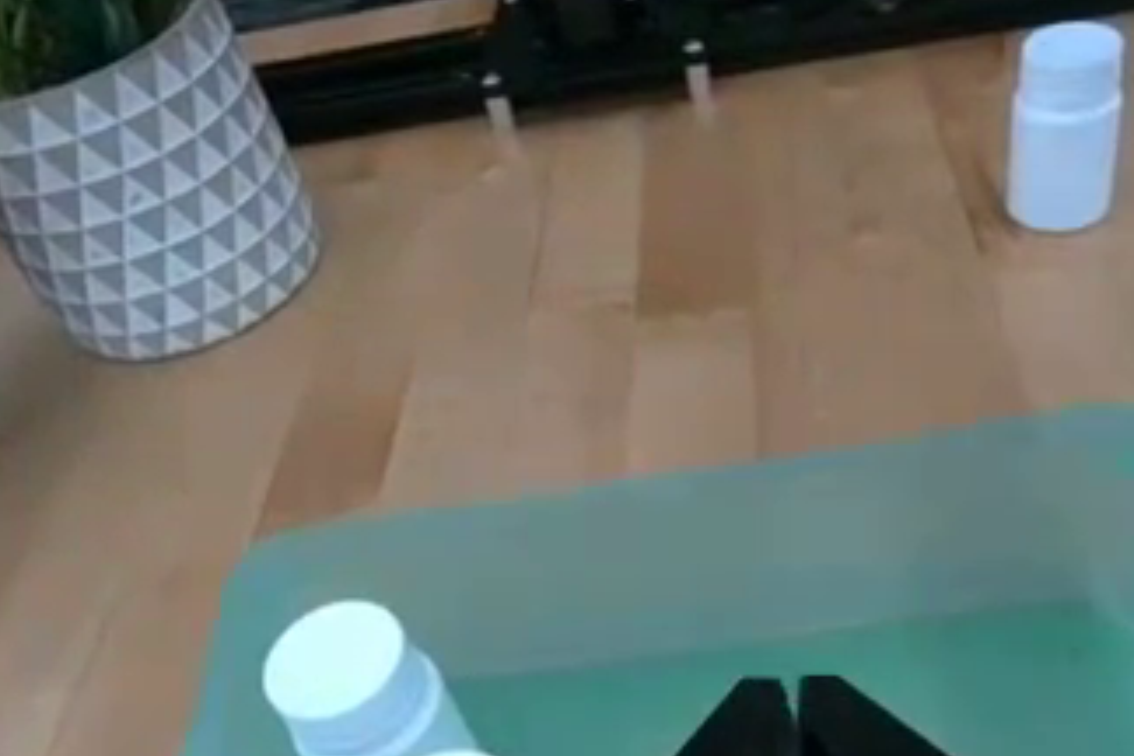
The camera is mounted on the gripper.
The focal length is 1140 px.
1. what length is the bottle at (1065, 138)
It comes to about 0.077 m.
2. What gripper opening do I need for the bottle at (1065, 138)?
About 0.040 m across.
